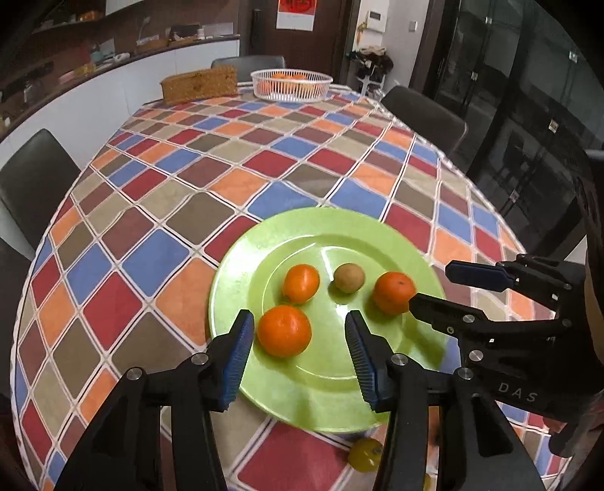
Question: Is it more than 15 cm from the camera to the surface at (378, 272)?
Answer: Yes.

Question: Is it more than 12 cm from the camera to the surface at (135, 211)?
Answer: Yes.

Question: Is it more than 210 cm from the camera to the surface at (471, 127)?
Answer: No.

Question: Is it more than 50 cm from the camera to the surface at (271, 177)?
Answer: No.

Question: Is it more than 50 cm from the camera to the surface at (468, 290)?
Answer: No.

